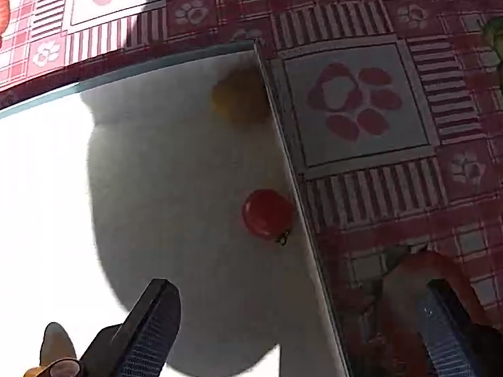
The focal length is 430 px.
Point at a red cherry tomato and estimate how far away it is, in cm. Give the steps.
Pixel: (265, 212)
Opposite edges: (243, 205), (292, 222)
Span in pixels = √((292 − 243)² + (222 − 205)²) = 52 px
Real span ≈ 2.2 cm
Depth = focal length × real span / span in pixels = 430 × 2.2 / 52 = 18.2 cm
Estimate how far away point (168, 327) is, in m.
0.104
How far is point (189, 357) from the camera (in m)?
0.178
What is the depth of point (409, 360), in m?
0.180
